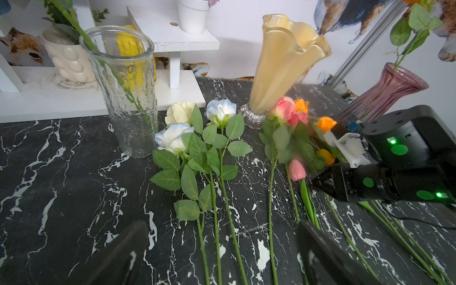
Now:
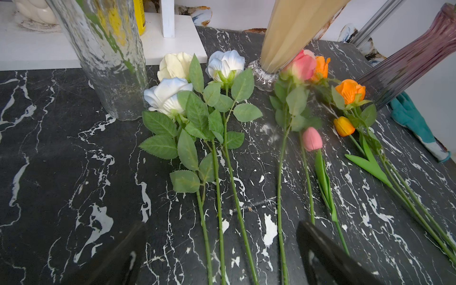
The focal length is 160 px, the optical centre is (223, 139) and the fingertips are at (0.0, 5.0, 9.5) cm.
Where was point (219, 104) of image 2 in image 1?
[216, 142]
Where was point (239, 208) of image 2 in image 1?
[234, 235]
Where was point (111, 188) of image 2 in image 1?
[123, 217]
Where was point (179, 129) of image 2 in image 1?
[182, 164]
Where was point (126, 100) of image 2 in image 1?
[141, 142]
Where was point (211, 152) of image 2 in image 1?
[210, 183]
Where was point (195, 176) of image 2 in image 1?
[195, 205]
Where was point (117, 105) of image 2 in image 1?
[132, 145]
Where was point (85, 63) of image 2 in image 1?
[111, 113]
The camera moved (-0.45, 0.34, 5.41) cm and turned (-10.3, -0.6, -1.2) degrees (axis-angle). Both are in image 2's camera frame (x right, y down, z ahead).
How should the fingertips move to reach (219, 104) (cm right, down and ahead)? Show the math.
Same point in image 1: (216, 142)
Lens distortion: small
Without the rotation = (216, 142) rotated by (10.3, 0.6, 1.2) degrees = (218, 113)
Parallax in y = 113 - 104 = 9 px, too small to triangulate
Depth by eye ~ 31.0 cm
Right of the camera ~ -0.8 cm
Down from the camera ~ -6.2 cm
Offset = (right, down, depth) - fingertips = (-0.8, -6.2, 31.0) - (0.0, 5.0, 9.5) = (-0.8, -11.2, 21.5) cm
Would the fingertips close on that exact spot? no
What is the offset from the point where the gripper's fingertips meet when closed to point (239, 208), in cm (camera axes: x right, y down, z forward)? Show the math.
Same point in image 1: (234, 235)
Lens distortion: small
Without the rotation = (234, 235) rotated by (10.3, 0.6, 1.2) degrees = (233, 200)
Parallax in y = 200 - 208 = -8 px, too small to triangulate
Depth by eye ~ 23.7 cm
Right of the camera ~ 2.4 cm
Down from the camera ~ 9.7 cm
Offset = (right, down, depth) - fingertips = (2.4, 9.7, 23.7) - (0.0, 5.0, 9.5) = (2.4, 4.7, 14.2) cm
Would the fingertips close on that exact spot? no
